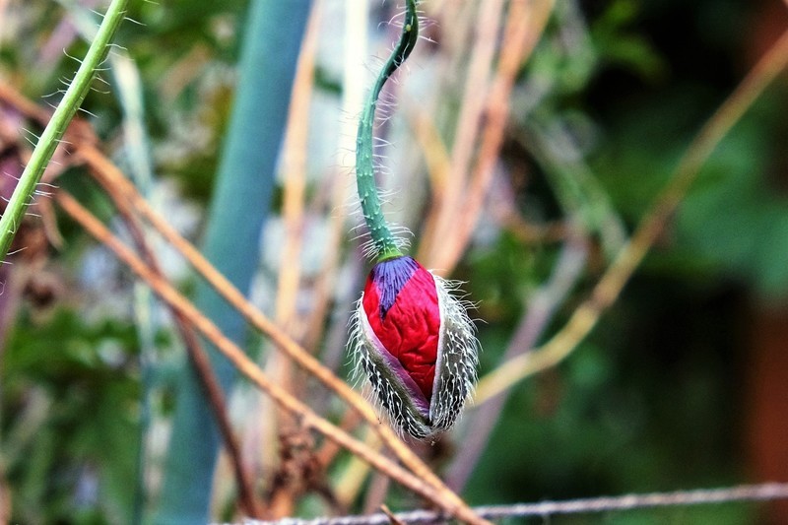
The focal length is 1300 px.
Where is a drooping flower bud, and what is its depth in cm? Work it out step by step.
Pixel: (414, 347)
Endpoints: (392, 258), (435, 433)
Apparent span = sqrt((435 - 392)^2 + (433 - 258)^2) = 180 px
Physical span: about 2.0 cm
Distance from the camera = focal length * physical span / apparent span = 1300 * 2.0 / 180 = 14.4 cm
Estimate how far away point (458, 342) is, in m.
0.148
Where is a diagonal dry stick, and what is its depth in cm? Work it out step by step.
Pixel: (196, 362)
Endpoints: (110, 185), (261, 516)
Apparent span = sqrt((261 - 110)^2 + (516 - 185)^2) = 364 px
Physical span: about 5.8 cm
Distance from the camera = focal length * physical span / apparent span = 1300 * 5.8 / 364 = 20.7 cm
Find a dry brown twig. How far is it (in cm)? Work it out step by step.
Pixel: (266, 322)
Endpoints: (80, 148), (464, 505)
Apparent span = sqrt((464 - 80)^2 + (505 - 148)^2) = 524 px
Physical span: about 8.3 cm
Distance from the camera = focal length * physical span / apparent span = 1300 * 8.3 / 524 = 20.6 cm
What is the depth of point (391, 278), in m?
0.147
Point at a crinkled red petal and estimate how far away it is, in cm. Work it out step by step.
Pixel: (409, 326)
Endpoints: (384, 262), (427, 401)
Apparent span = sqrt((427 - 384)^2 + (401 - 262)^2) = 145 px
Physical span: about 1.6 cm
Distance from the camera = focal length * physical span / apparent span = 1300 * 1.6 / 145 = 14.3 cm
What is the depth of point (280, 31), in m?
0.194
